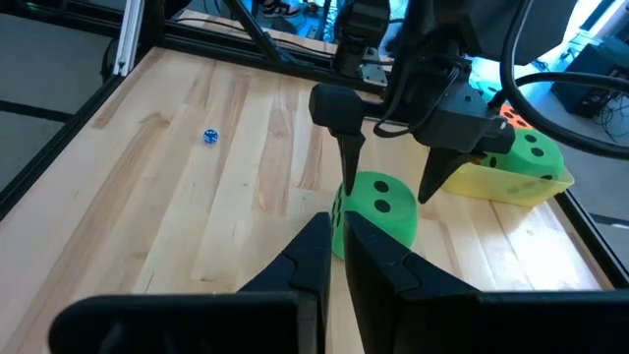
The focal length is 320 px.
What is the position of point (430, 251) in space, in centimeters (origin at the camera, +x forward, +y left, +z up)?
(39.7, -14.7, -9.5)

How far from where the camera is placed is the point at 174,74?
531 mm

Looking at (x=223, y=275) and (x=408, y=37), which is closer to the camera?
(x=408, y=37)

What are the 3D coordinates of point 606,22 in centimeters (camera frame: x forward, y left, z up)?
(329.8, -305.2, 158.4)

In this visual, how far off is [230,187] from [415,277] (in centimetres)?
35.5

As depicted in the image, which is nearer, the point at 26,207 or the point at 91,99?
the point at 26,207

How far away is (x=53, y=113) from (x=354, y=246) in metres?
1.972

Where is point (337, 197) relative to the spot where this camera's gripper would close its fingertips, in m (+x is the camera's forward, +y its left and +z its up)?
(0.247, -0.016, -0.006)

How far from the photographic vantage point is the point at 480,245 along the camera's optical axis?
0.422 metres

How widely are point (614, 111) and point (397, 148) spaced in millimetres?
3602

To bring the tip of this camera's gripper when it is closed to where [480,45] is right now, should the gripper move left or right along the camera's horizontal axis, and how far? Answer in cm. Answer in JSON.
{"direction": "right", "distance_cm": 9.4}

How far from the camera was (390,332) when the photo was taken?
0.066 m

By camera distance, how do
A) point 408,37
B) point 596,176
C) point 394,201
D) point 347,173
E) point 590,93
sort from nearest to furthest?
point 408,37
point 347,173
point 394,201
point 596,176
point 590,93

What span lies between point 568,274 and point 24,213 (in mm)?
644

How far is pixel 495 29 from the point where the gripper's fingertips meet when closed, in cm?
17.0

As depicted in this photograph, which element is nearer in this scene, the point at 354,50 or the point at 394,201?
the point at 394,201

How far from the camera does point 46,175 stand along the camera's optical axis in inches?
13.74

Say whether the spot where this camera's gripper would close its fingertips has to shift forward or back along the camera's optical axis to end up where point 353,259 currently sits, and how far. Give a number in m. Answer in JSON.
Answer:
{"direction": "back", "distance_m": 0.018}

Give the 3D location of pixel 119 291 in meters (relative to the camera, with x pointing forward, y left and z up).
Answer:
(0.286, 0.175, -0.105)

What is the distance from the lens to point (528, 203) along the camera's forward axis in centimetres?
49.2

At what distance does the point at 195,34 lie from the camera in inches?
23.87

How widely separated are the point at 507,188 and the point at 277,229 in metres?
0.341

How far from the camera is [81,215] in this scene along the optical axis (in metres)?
0.326

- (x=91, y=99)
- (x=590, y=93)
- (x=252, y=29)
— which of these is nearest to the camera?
(x=91, y=99)

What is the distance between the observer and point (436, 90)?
24.5cm

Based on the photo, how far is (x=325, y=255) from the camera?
75mm

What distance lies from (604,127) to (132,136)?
3898mm
